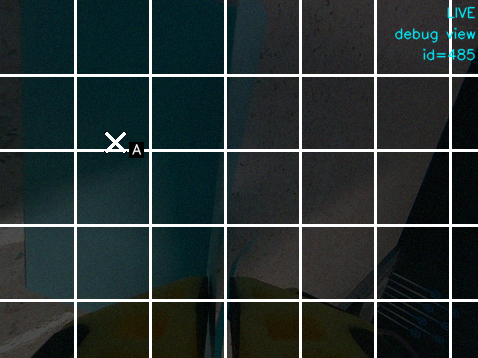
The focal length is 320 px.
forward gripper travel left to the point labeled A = 0.04 m.
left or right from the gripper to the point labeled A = Left.
